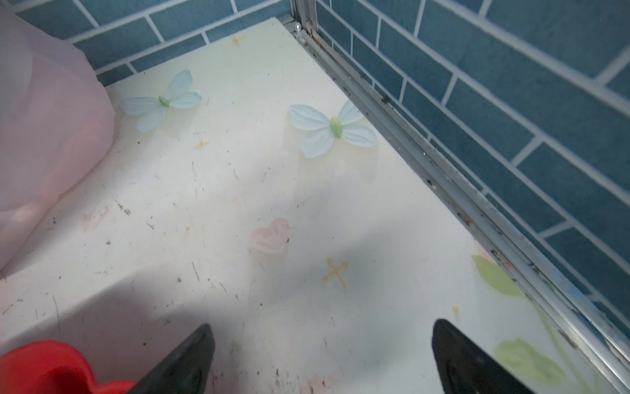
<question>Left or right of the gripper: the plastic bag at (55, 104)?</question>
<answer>left</answer>
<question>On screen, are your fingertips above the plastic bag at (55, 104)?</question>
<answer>no</answer>
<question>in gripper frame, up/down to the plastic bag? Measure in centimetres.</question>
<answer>up by 7.1</answer>
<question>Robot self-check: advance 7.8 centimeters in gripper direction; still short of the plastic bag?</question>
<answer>yes</answer>
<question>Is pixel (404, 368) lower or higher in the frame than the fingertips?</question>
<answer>lower</answer>
